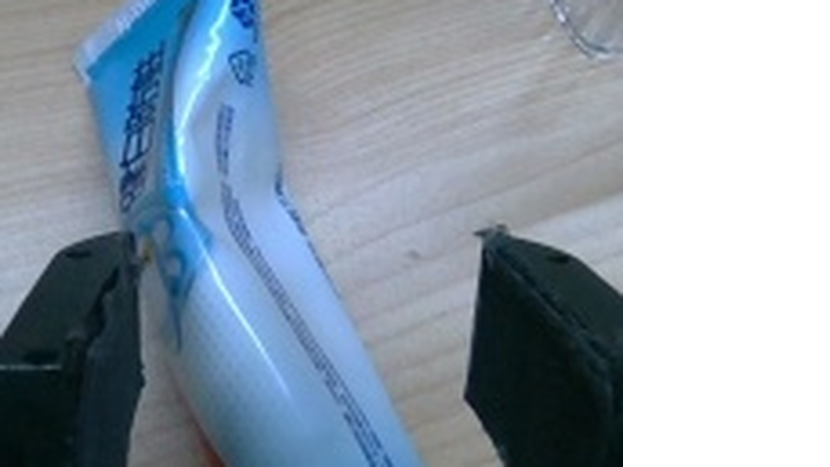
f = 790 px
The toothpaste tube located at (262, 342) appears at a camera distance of 12.9 cm.
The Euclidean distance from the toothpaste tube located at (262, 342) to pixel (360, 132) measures 7.7 cm.
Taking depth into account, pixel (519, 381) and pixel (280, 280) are 6.2 cm apart.
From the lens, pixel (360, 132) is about 19.1 cm away.
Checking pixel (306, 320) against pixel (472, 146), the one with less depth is pixel (306, 320).
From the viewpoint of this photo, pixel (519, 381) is 9.2 cm away.
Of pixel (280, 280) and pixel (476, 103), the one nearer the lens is pixel (280, 280).
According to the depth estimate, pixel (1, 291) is 16.5 cm from the camera.
